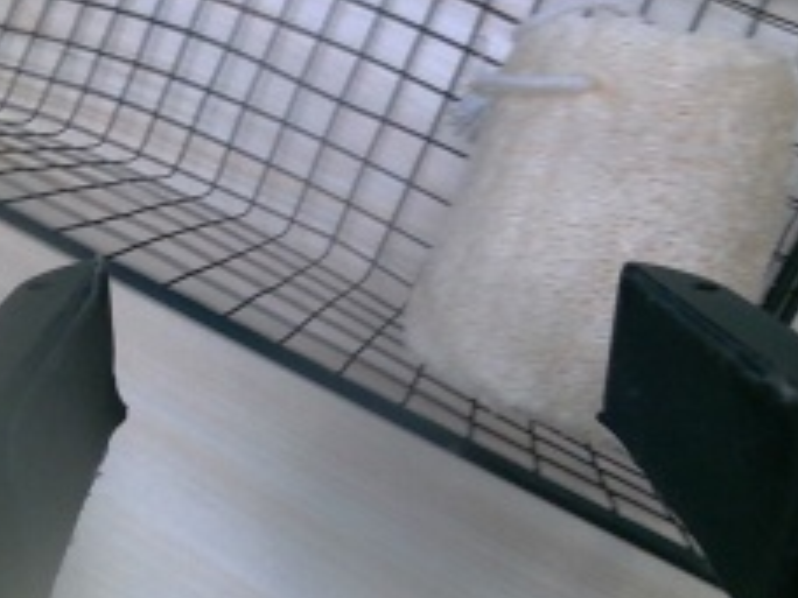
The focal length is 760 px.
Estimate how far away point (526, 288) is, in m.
0.140
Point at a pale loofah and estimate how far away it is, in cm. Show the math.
Location: (631, 159)
Edges: (544, 421), (673, 33)
Size in pixels = √((673 - 544)² + (421 - 33)²) = 409 px
True size ≈ 7.4 cm
Depth = focal length · true size / size in pixels = 760 · 7.4 / 409 = 13.8 cm
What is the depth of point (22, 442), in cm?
6.9
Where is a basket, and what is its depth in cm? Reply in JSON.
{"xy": [152, 36], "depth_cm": 23.4}
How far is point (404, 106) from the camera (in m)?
0.210
